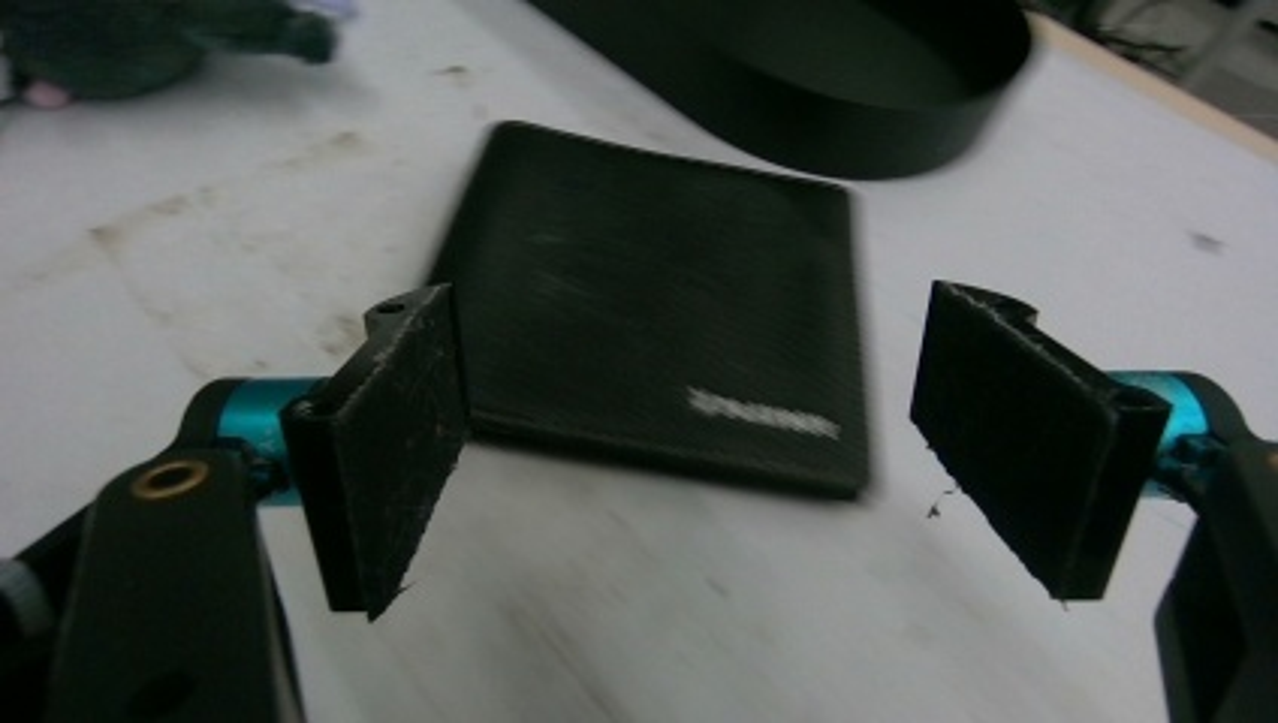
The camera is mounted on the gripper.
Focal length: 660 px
**What's the depth of the slim black leather-look case seen at 649,272 in this frame?**
~0.169 m

**How wide should I open the fingers to get around the slim black leather-look case seen at 649,272?**
~0.107 m

